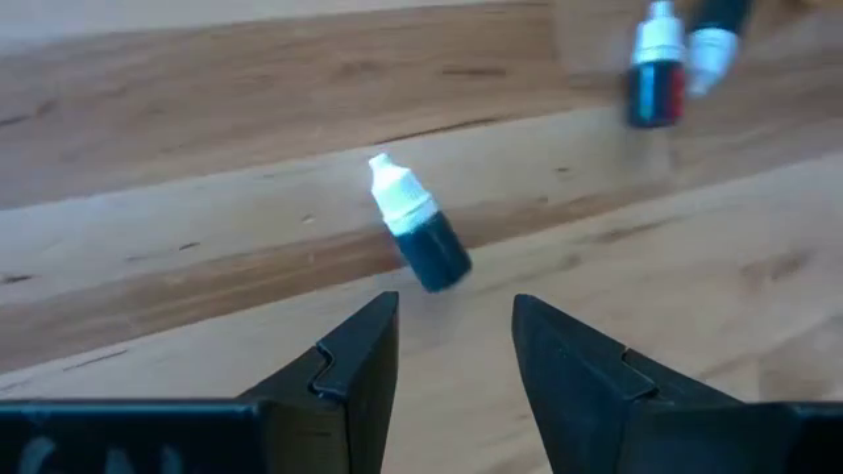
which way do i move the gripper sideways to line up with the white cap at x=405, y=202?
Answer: Left
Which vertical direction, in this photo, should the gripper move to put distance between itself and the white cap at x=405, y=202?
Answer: Down
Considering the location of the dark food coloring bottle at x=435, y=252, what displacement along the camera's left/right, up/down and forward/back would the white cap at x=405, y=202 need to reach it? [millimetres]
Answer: Right 10 mm, down 16 mm and forward 4 mm
